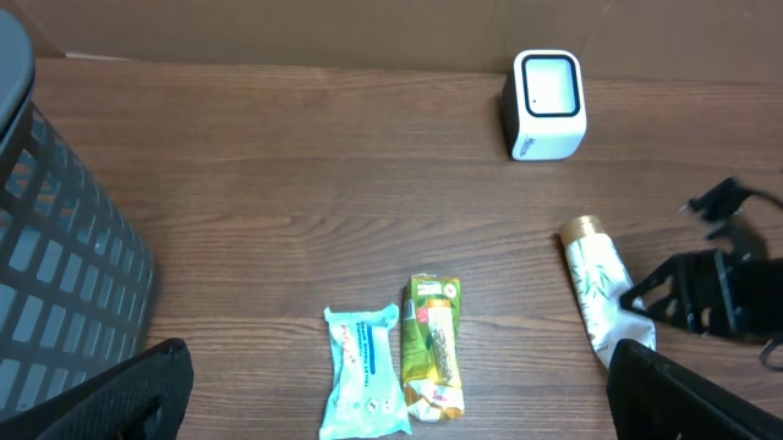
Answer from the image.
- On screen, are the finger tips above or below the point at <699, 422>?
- above
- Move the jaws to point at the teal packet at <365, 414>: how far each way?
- 26mm left, 250mm down
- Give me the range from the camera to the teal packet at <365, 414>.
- 366mm
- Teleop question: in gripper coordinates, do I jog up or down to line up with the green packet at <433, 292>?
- down
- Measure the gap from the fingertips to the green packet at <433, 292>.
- 309mm
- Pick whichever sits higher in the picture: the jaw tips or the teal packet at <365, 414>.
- the jaw tips
